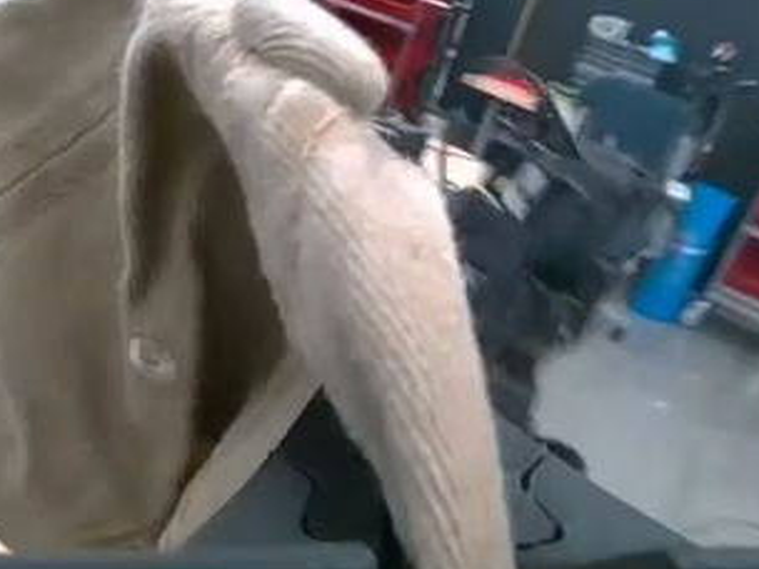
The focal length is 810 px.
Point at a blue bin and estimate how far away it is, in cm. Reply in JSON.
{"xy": [660, 298], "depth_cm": 428.5}
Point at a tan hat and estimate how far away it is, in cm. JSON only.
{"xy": [133, 235], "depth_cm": 13.2}
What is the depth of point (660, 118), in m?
3.951
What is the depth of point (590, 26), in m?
4.755
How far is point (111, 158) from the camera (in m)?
0.137
